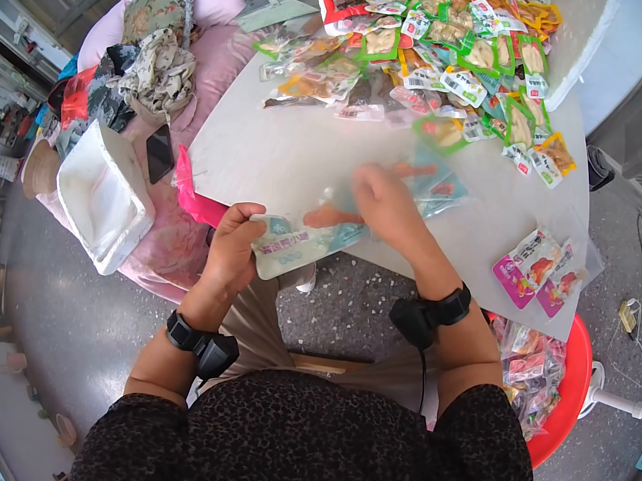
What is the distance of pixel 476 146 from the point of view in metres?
0.380

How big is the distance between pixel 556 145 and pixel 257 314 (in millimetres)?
657

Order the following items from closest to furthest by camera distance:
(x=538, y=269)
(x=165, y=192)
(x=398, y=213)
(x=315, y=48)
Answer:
(x=398, y=213) → (x=538, y=269) → (x=315, y=48) → (x=165, y=192)

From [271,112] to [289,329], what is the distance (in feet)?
2.102

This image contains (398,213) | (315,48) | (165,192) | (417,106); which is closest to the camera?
(398,213)

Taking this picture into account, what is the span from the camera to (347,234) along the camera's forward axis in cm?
32.9

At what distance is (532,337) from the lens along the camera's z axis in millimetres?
555

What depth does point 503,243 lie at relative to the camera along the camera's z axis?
0.345 m

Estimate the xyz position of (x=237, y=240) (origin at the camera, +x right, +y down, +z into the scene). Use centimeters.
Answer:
(-8.9, -0.1, 27.8)

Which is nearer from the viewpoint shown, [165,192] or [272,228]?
[272,228]

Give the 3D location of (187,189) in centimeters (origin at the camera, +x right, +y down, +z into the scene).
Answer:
(-24.9, -9.8, 45.6)

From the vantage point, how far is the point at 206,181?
45.5 cm

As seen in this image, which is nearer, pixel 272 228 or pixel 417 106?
pixel 272 228

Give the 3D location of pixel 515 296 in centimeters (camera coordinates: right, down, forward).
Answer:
(29.0, 8.1, 31.7)

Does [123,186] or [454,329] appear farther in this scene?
[123,186]

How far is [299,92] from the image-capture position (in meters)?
0.427

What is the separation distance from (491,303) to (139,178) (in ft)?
2.425

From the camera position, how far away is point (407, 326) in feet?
0.962

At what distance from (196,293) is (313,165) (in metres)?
0.268

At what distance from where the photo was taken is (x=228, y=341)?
0.290m

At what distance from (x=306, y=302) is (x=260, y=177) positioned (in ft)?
1.687

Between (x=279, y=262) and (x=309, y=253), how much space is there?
37 mm

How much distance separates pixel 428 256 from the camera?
269 millimetres
